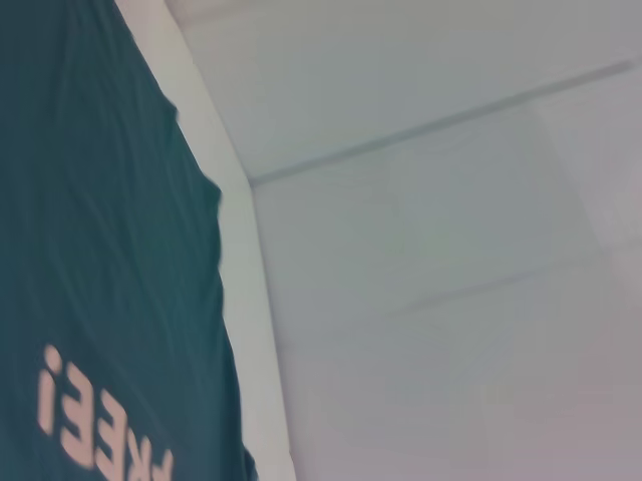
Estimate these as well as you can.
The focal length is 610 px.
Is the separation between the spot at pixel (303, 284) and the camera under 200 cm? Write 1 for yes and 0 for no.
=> 1
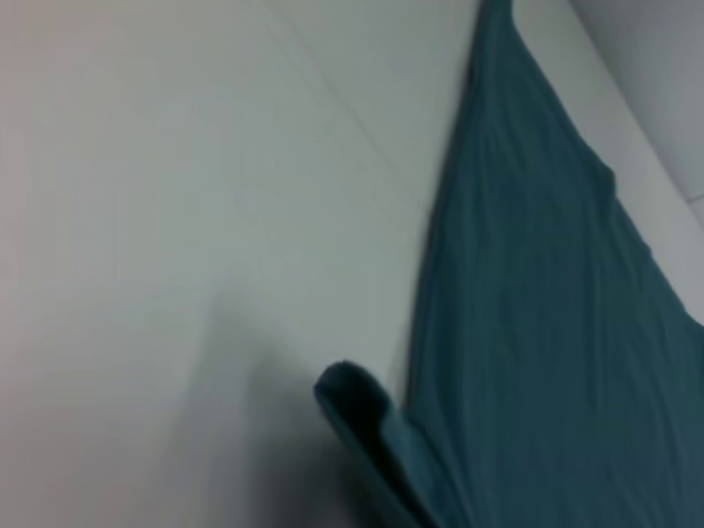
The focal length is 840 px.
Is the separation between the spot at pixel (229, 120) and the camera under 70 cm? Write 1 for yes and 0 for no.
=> 1
